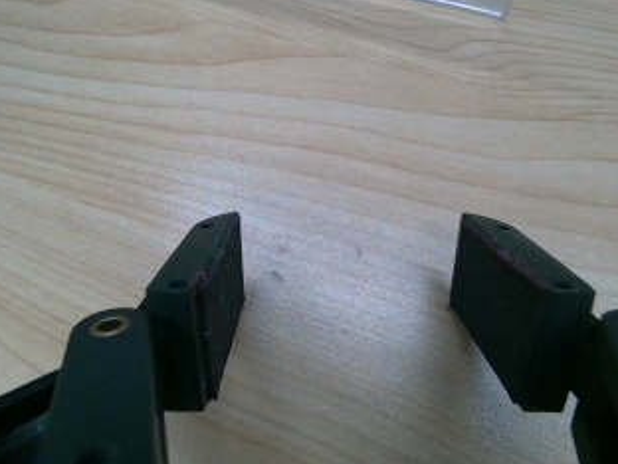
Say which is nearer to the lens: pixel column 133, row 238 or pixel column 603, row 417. pixel column 603, row 417
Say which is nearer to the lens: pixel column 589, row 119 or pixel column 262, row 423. pixel column 262, row 423
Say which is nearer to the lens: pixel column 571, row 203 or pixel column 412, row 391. pixel column 412, row 391
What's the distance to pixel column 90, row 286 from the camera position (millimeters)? 118
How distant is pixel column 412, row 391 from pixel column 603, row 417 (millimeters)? 48
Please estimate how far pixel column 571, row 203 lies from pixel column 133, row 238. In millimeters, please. 131
